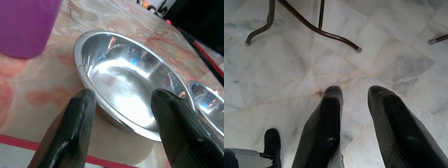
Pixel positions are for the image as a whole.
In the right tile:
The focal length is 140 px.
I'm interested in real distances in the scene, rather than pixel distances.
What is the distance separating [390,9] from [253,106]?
0.952 metres

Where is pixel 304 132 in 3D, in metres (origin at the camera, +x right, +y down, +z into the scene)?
(-0.014, 0.022, 0.064)

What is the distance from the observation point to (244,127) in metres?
0.691

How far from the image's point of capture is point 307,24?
0.607m

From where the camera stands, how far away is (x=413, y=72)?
2.344ft

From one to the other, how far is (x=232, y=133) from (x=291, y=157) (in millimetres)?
322

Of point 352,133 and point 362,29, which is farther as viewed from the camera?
point 362,29

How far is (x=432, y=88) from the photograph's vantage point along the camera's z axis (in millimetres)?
688

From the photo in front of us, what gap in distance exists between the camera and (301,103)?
702 mm

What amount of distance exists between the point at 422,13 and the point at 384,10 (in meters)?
0.228

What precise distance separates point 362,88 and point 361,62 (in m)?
0.139

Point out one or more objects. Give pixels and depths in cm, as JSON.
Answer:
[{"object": "tiled floor", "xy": [280, 70], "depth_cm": 76.0}]

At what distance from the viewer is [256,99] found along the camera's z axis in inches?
28.60

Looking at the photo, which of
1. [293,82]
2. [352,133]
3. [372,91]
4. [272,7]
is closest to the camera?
[372,91]

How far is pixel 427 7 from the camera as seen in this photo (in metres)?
0.857

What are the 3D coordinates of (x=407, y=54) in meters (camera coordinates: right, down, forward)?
(0.377, -0.153, 0.745)

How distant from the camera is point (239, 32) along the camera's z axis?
868 mm

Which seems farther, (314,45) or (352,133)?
(314,45)
